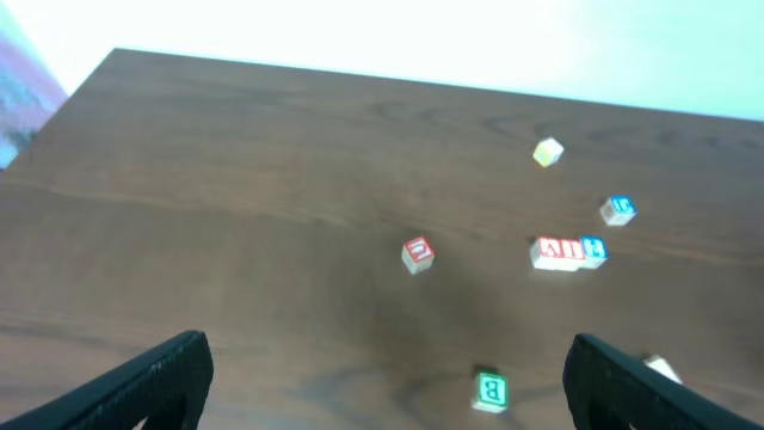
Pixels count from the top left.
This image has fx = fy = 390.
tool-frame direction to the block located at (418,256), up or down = Down
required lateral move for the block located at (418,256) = Right
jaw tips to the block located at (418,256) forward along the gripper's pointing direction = 34 cm
